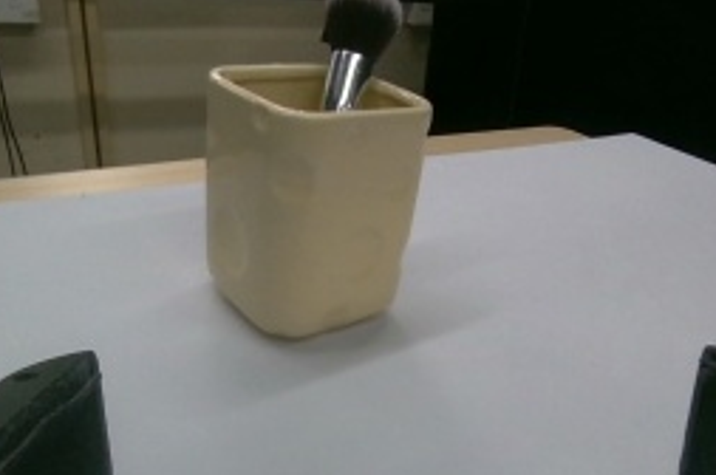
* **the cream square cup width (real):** 0.096 m.
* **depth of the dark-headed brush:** 0.283 m.
